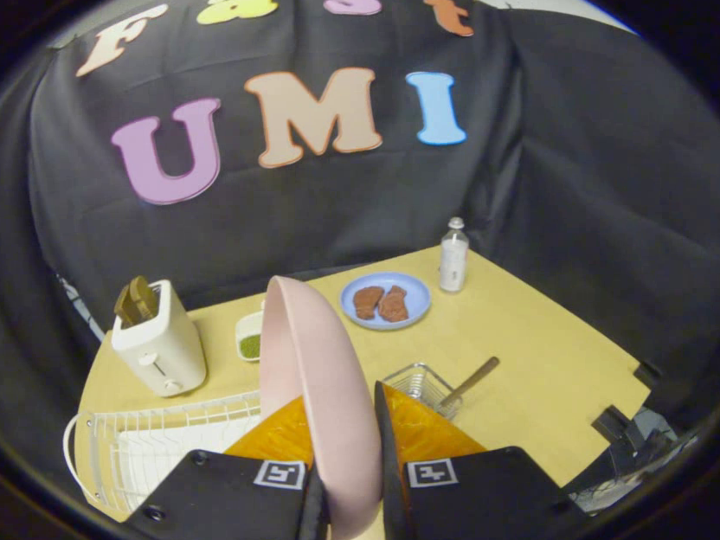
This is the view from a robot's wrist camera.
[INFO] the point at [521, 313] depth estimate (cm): 57.8
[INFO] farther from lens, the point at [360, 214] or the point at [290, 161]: point at [360, 214]
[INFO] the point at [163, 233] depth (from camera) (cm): 67.1
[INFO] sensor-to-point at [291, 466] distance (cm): 6.1
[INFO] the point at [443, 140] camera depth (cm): 84.7
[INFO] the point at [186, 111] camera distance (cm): 53.4
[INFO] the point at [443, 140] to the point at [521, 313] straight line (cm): 68.4
